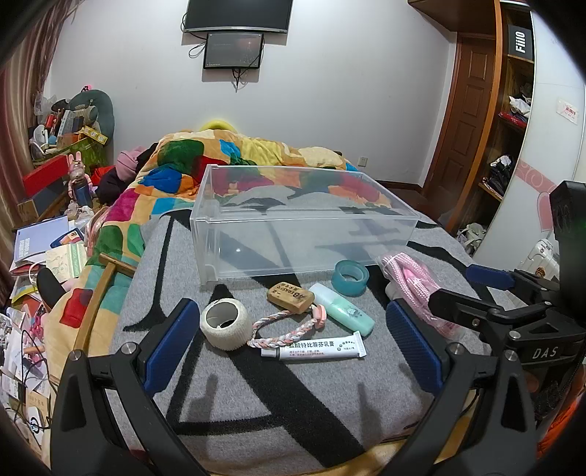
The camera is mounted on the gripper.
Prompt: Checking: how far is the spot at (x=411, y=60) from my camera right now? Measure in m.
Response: About 1.39 m

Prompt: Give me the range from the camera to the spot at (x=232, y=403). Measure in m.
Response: About 0.12 m

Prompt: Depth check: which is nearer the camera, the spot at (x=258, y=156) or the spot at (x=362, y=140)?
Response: The spot at (x=258, y=156)

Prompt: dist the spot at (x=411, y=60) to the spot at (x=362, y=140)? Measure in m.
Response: About 1.02 m

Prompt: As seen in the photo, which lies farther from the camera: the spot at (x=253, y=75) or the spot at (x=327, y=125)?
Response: The spot at (x=327, y=125)

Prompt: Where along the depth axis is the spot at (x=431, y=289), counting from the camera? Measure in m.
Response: About 0.17 m

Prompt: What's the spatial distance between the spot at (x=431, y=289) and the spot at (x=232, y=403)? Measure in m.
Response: About 0.19 m

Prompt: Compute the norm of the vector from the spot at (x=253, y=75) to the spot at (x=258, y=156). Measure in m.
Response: About 0.99 m

